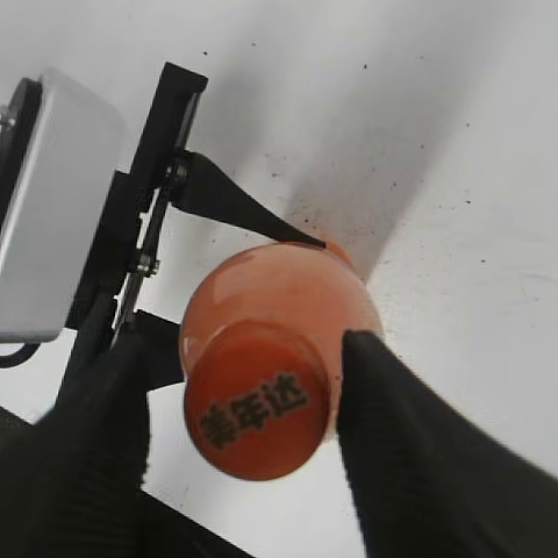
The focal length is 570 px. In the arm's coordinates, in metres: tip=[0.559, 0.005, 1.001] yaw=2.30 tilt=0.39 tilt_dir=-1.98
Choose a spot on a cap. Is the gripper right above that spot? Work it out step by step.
Cap: pixel (258, 414)
Going straight down, the gripper lands at: (244, 377)
Gap right in the picture ≈ 0.004 m
Gap up in the picture ≈ -0.004 m
Picture right, in the arm's axes = (cos(yaw), sin(yaw)) = (cos(2.30), sin(2.30)) = (-0.666, 0.746)
Picture up, in the arm's axes = (-sin(yaw), cos(yaw)) = (-0.746, -0.666)
Move = gap right · picture right + gap up · picture up = 0.004 · (-0.666, 0.746) + (-0.004) · (-0.746, -0.666) = (0.000, 0.006) m
New position = tip + move = (0.559, 0.005) + (0.000, 0.006) = (0.559, 0.011) m
Distance to move = √(0.000² + 0.006²) = 0.006 m
Lined up (within 0.02 m)? 0.006 < 0.02, so yes
